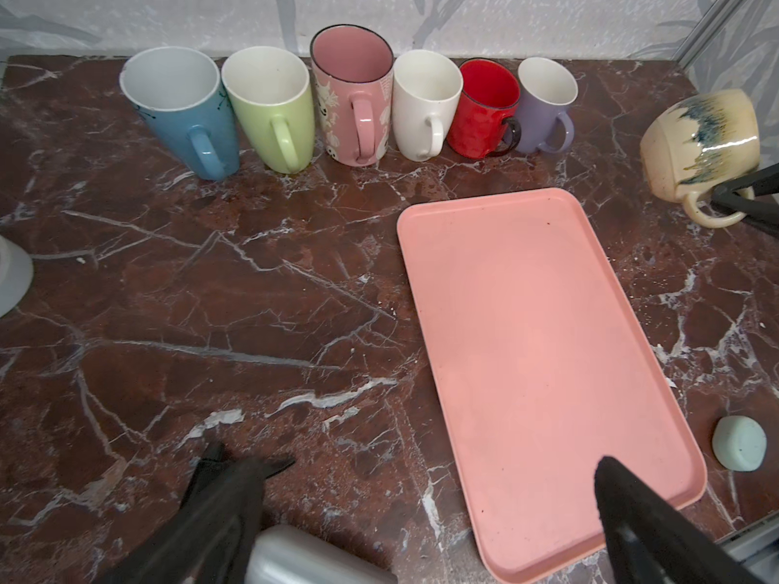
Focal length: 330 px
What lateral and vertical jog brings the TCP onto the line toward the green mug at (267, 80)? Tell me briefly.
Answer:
You'd go 179 millimetres to the left and 121 millimetres up.
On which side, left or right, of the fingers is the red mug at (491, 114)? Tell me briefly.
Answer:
Right, judging by the image.
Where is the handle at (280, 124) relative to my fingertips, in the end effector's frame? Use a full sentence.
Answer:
Move 147 millimetres to the left, 80 millimetres up and 300 millimetres forward.
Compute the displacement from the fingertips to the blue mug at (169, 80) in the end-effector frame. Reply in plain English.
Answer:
Looks like 263 millimetres to the left, 118 millimetres up and 329 millimetres forward.
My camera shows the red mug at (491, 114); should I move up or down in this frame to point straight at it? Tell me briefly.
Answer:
Up, in the image.
